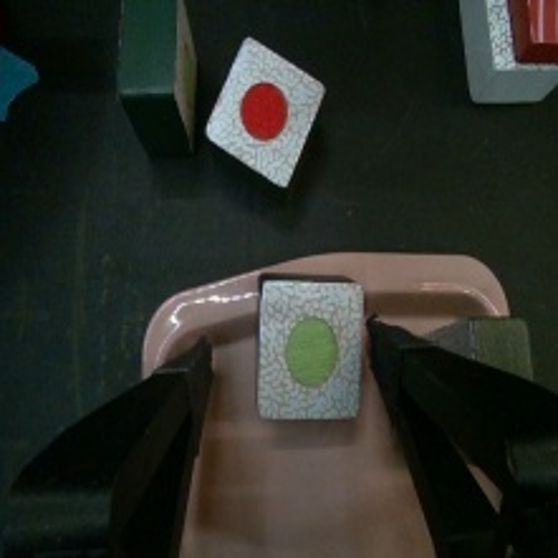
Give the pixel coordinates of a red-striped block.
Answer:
[521,23]

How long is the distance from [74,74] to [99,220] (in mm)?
53

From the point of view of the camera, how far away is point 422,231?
0.572 ft

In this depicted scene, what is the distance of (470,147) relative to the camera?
181mm

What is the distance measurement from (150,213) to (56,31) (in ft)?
0.259

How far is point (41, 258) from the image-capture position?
0.166 meters

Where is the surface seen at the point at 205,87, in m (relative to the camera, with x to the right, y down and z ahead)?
(-0.033, -0.065, 0.179)

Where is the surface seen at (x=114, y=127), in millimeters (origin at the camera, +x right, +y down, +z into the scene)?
(-72, -50, 175)

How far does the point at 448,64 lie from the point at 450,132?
0.026 m

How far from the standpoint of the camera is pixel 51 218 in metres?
0.168

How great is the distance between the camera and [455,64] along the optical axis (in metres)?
0.186

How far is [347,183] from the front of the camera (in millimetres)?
176

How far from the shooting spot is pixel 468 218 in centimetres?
17.6

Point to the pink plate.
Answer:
(215, 503)

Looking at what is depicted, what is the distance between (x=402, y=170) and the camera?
17.8cm
